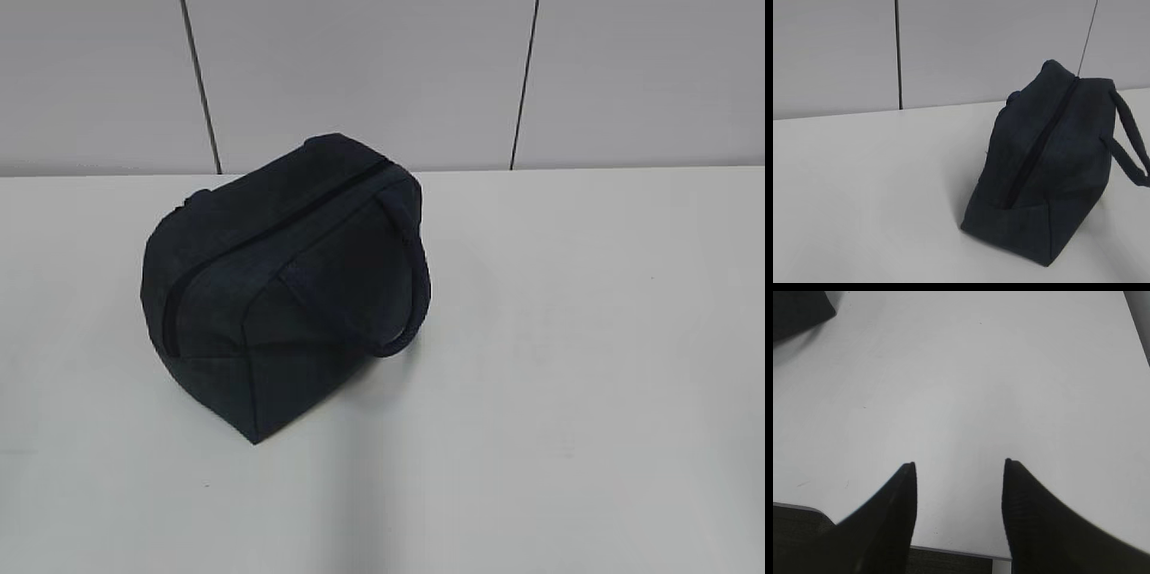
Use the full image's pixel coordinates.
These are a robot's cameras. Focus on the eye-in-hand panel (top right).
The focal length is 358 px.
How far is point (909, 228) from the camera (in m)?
0.46
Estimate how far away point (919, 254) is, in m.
0.43
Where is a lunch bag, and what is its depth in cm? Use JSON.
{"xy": [1051, 172], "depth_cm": 35.4}
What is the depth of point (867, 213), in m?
0.47
